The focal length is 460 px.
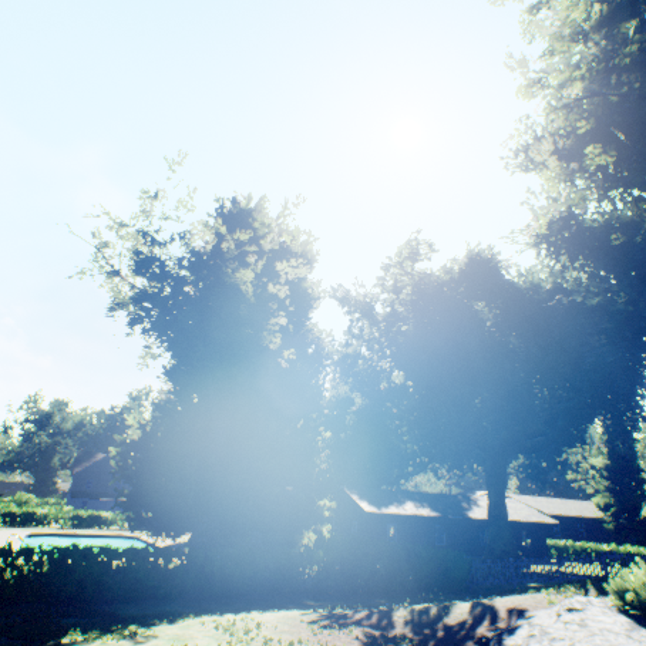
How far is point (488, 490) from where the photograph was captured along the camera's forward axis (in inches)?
1562

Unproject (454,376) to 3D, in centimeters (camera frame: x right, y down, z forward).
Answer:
(1067, 439, 3681)

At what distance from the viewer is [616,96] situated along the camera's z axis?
19094 millimetres

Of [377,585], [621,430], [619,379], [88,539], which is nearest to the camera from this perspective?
[377,585]

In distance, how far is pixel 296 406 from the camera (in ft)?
96.6

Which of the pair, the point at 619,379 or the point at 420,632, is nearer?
the point at 420,632

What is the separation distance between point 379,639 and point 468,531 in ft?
124

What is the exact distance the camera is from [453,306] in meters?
37.6

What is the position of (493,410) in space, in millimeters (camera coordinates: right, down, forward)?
(14109, 7322, 37668)

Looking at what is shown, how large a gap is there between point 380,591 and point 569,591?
1366cm

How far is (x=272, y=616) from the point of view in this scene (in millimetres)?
12403

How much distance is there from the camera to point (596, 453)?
62621 millimetres

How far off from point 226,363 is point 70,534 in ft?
104

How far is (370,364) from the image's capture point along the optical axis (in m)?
41.7

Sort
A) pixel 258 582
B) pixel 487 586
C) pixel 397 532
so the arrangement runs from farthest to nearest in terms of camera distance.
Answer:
pixel 397 532 → pixel 487 586 → pixel 258 582

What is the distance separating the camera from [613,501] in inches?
2312

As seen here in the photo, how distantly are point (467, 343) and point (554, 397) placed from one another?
8.18 metres

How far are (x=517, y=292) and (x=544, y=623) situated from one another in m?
28.0

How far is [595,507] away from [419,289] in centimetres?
4579

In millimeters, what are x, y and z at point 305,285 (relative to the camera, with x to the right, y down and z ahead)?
(-1259, -2634, 32505)

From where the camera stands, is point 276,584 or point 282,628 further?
point 276,584

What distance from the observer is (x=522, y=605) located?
1085 cm

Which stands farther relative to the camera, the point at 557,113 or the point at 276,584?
the point at 557,113
